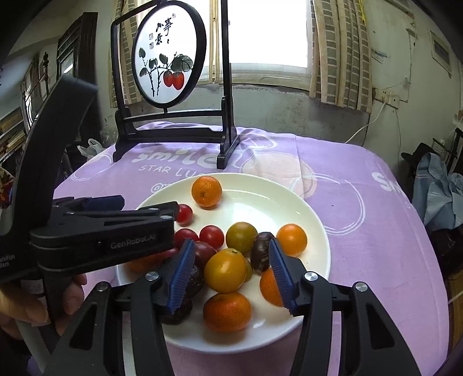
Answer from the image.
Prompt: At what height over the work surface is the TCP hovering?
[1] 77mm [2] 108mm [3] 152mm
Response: [1] 77mm

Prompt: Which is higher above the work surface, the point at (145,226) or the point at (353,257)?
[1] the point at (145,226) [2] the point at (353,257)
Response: [1] the point at (145,226)

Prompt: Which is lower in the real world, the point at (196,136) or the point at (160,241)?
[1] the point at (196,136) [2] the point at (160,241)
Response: [1] the point at (196,136)

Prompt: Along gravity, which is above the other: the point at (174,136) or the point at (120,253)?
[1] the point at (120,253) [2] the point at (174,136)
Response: [1] the point at (120,253)

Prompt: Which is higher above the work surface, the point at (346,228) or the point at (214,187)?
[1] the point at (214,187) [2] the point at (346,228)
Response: [1] the point at (214,187)

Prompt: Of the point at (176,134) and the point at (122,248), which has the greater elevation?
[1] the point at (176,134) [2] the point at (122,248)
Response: [2] the point at (122,248)

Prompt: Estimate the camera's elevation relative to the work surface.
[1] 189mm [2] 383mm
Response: [1] 189mm

